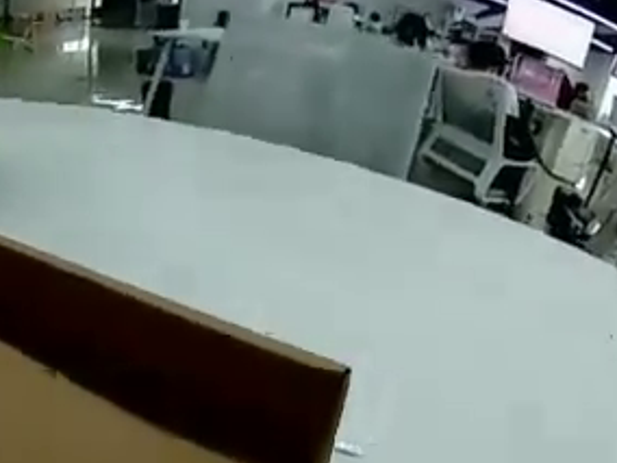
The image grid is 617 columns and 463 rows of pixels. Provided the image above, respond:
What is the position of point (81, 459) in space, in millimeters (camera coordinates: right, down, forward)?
(-72, 71, 119)

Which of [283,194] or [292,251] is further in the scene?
[283,194]

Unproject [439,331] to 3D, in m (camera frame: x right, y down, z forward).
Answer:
(0.140, 0.101, 0.461)

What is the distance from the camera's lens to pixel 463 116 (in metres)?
2.212

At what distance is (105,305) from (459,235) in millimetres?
633

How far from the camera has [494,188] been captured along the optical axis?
226.3 cm

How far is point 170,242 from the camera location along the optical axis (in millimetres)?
504

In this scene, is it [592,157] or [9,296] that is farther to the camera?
[592,157]

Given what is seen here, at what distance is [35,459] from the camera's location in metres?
0.116

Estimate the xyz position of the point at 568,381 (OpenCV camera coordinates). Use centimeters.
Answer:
(29.4, 15.3, 43.1)

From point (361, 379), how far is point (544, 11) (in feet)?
10.028

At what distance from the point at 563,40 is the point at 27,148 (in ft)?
9.921

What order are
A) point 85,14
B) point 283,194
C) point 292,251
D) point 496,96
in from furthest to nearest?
point 85,14 → point 496,96 → point 283,194 → point 292,251

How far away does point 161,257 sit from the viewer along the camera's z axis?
0.474m

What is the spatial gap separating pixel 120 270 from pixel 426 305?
33.2 cm

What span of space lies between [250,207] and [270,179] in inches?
4.49

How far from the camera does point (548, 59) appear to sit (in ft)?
8.930

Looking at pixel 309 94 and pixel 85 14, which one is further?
pixel 85 14

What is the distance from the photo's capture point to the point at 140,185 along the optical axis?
2.044ft

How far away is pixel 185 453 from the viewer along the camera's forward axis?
0.413 feet

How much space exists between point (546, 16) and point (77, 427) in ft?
10.677

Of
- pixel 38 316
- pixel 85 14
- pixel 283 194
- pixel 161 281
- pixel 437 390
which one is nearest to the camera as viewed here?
pixel 38 316

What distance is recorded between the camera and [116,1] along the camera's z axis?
4900 millimetres
